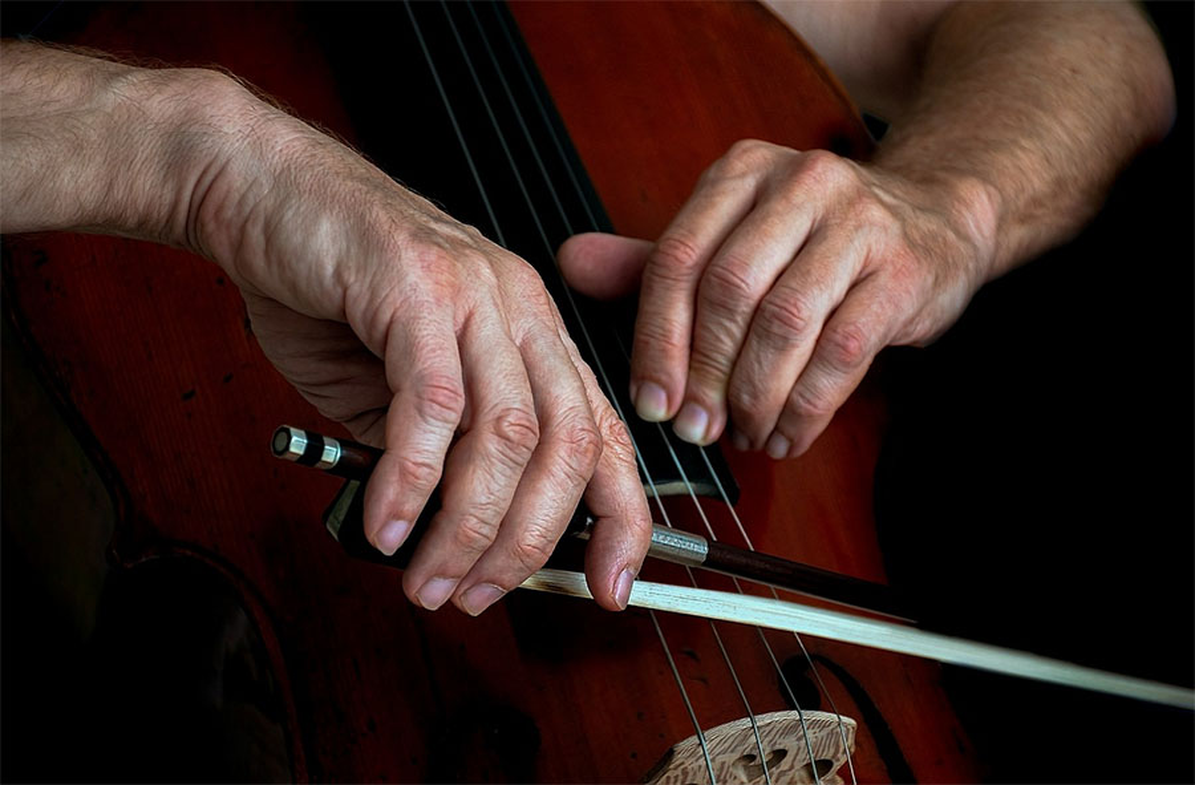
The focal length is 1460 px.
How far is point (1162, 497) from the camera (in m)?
0.522
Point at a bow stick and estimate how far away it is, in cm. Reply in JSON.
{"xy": [578, 526], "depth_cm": 39.0}
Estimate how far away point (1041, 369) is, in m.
0.569
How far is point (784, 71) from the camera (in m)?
0.583
